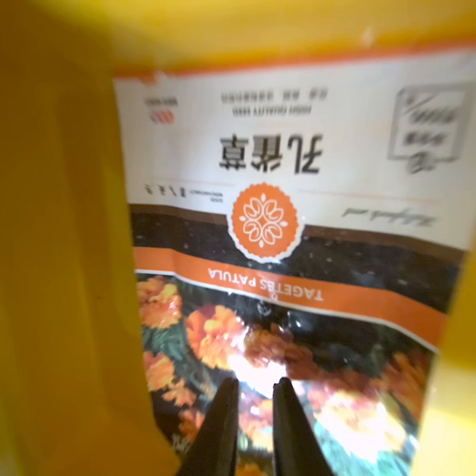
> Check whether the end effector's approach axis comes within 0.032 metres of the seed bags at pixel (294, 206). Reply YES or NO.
NO
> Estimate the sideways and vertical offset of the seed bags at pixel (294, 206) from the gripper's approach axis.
Right: 1.5 centimetres; up: 5.8 centimetres
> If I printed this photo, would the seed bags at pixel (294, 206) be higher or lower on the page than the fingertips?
Higher
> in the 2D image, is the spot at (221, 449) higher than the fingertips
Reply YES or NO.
NO
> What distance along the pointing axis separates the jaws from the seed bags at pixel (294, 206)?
About 2.0 centimetres
